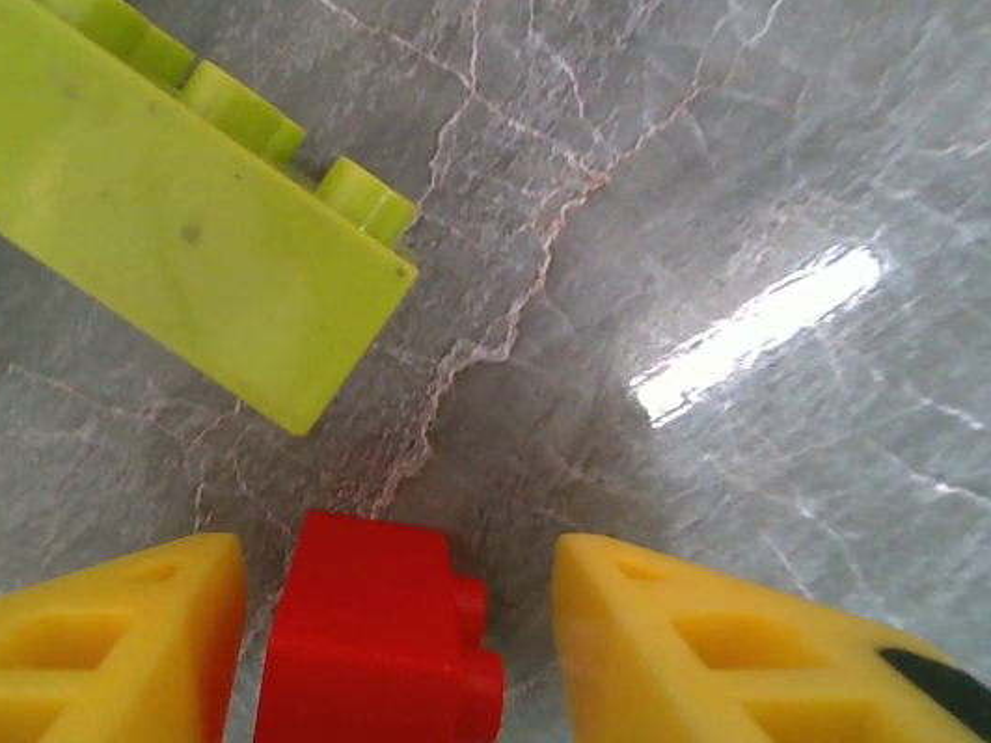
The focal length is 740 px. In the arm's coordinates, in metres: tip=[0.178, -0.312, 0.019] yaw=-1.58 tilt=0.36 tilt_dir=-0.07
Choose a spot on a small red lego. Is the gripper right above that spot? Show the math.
Small red lego: pixel (369, 641)
Where the gripper would land: (397, 568)
Gap right in the picture ≈ -0.003 m
Gap up in the picture ≈ 0.004 m
Picture right, in the arm's axes = (cos(yaw), sin(yaw)) = (cos(-1.58), sin(-1.58)) = (-0.009, -1.000)
Picture up, in the arm's axes = (-sin(yaw), cos(yaw)) = (1.000, -0.009)
Move = gap right · picture right + gap up · picture up = -0.003 · (-0.009, -1.000) + 0.004 · (1.000, -0.009) = (0.004, 0.003) m
Goal = tip + move = (0.178, -0.312) + (0.004, 0.003) = (0.182, -0.309) m
Length of the move = √(0.004² + 0.003²) = 0.005 m
Lined up (within 0.02 m)? 0.005 < 0.02, so yes
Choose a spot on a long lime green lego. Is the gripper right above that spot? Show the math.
Long lime green lego: pixel (118, 166)
Where the gripper would land: (397, 568)
Gap right in the picture ≈ -0.024 m
Gap up in the picture ≈ 0.050 m
Picture right, in the arm's axes = (cos(yaw), sin(yaw)) = (cos(-1.58), sin(-1.58)) = (-0.009, -1.000)
Picture up, in the arm's axes = (-sin(yaw), cos(yaw)) = (1.000, -0.009)
Move = gap right · picture right + gap up · picture up = -0.024 · (-0.009, -1.000) + 0.050 · (1.000, -0.009) = (0.050, 0.024) m
Goal = tip + move = (0.178, -0.312) + (0.050, 0.024) = (0.228, -0.288) m
Length of the move = √(0.050² + 0.024²) = 0.055 m
Lined up (within 0.02 m)? 0.055 ≥ 0.02, so no
